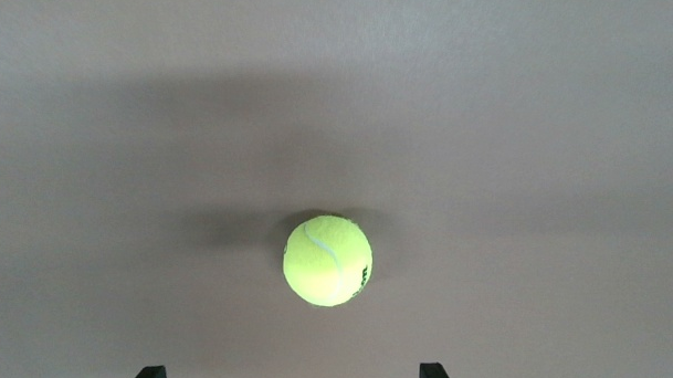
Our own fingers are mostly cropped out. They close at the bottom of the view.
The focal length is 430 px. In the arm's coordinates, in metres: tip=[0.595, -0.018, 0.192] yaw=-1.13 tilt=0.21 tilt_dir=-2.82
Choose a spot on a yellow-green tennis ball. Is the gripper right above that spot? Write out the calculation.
Yellow-green tennis ball: at (327, 261)
Where the gripper would land: (309, 230)
Gap right in the picture ≈ 0.013 m
Gap up in the picture ≈ -0.017 m
Picture right, in the arm's axes = (cos(yaw), sin(yaw)) = (cos(-1.13), sin(-1.13)) = (0.427, -0.904)
Picture up, in the arm's axes = (-sin(yaw), cos(yaw)) = (0.904, 0.427)
Move = gap right × picture right + gap up × picture up = 0.013 × (0.427, -0.904) + (-0.017) × (0.904, 0.427) = (-0.010, -0.019) m
New position = tip + move = (0.595, -0.018) + (-0.010, -0.019) = (0.585, -0.037) m
Distance to move = √((-0.010)² + (-0.019)²) = 0.021 m
Lined up (within 0.02 m)? 0.021 ≥ 0.02, so no
